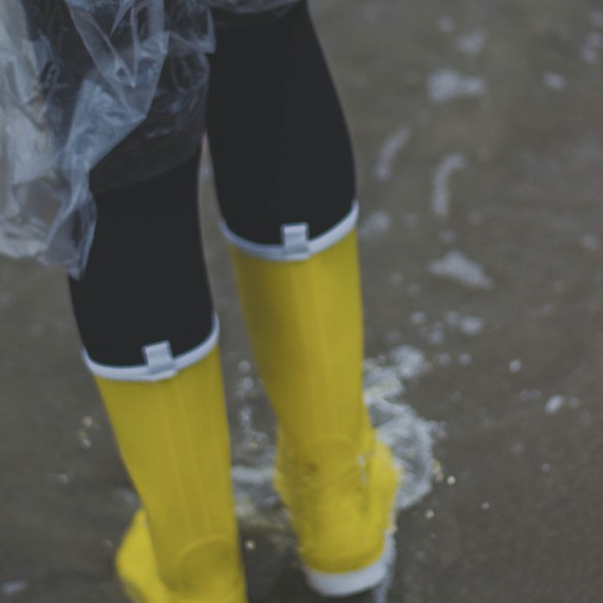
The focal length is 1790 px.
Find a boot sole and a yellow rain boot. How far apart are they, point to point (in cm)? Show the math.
Boot sole: at (353, 577), depth ≈ 171.3 cm
Yellow rain boot: at (319, 401), depth ≈ 163.6 cm
Offset in the image plane ≈ 17.4 cm
Depth offset = 171.3 - 163.6 = 7.7 cm
Distance = sqrt(offset in the image plane^2 + depth offset^2) = sqrt(17.4^2 + 7.7^2) = 19.0 cm
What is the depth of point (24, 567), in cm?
185.8
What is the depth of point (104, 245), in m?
1.465
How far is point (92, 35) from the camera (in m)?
1.349
